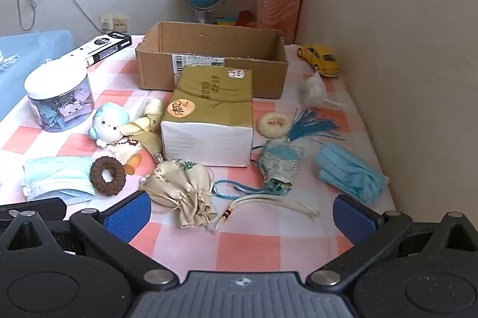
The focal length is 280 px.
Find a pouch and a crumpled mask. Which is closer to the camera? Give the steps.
Pouch: at (180, 184), depth ≈ 25.4 cm
Crumpled mask: at (352, 173), depth ≈ 28.7 cm
Depths: 25.4 < 28.7
Answer: pouch
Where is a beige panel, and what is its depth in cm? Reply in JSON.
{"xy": [443, 59], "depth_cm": 23.2}
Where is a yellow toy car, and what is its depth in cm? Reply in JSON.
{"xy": [319, 59], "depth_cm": 51.0}
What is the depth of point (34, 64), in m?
0.724
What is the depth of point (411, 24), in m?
0.288
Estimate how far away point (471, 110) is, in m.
0.191
